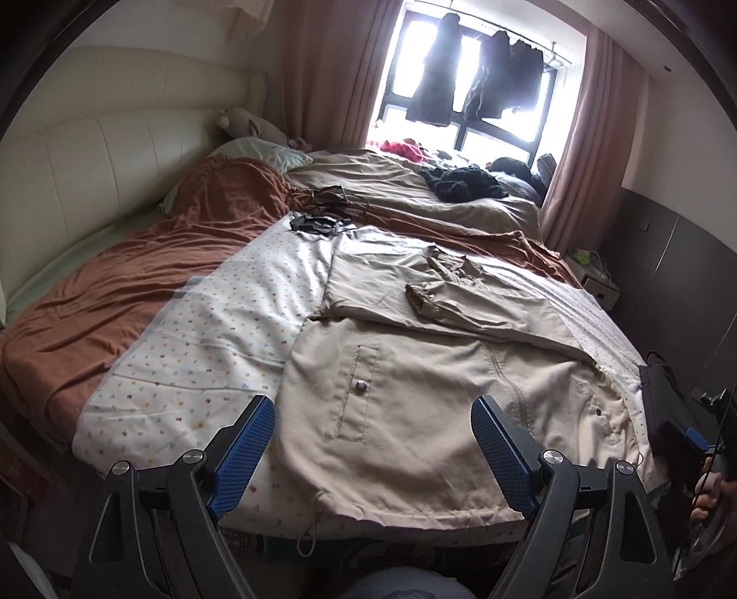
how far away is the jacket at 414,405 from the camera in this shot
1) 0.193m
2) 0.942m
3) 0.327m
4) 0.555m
3) 0.327m
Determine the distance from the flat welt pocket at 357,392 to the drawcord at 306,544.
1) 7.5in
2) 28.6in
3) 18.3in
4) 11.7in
1) 7.5in
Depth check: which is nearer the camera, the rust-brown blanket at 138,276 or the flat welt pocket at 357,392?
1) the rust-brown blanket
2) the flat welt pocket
2) the flat welt pocket
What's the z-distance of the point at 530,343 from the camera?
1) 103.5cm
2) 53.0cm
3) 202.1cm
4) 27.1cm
2) 53.0cm
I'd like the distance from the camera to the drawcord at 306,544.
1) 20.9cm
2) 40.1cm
1) 20.9cm
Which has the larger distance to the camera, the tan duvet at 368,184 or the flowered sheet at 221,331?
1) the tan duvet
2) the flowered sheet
1) the tan duvet
